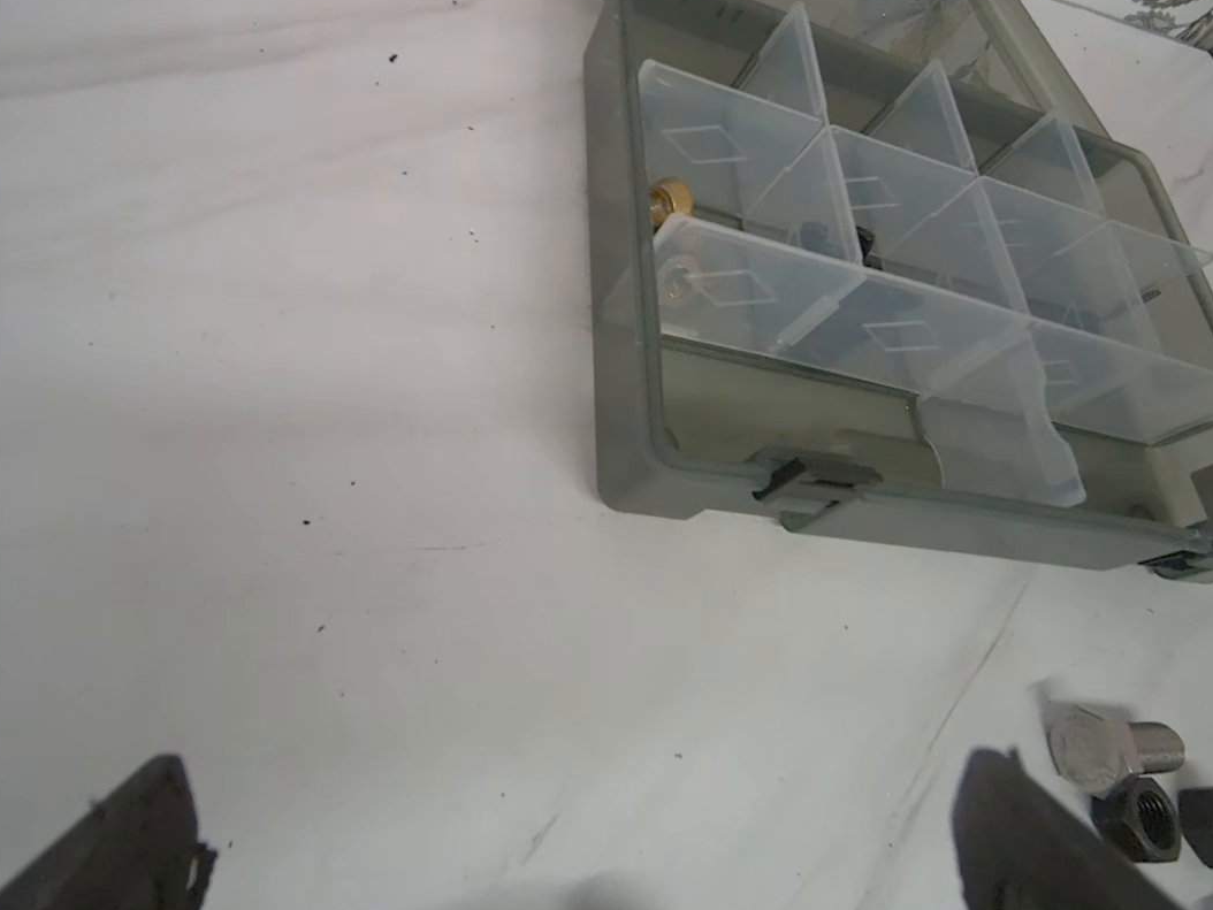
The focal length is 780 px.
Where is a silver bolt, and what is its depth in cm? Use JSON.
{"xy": [1100, 749], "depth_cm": 24.9}
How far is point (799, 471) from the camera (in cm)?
20.1
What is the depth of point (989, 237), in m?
0.279
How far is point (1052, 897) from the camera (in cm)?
7.7
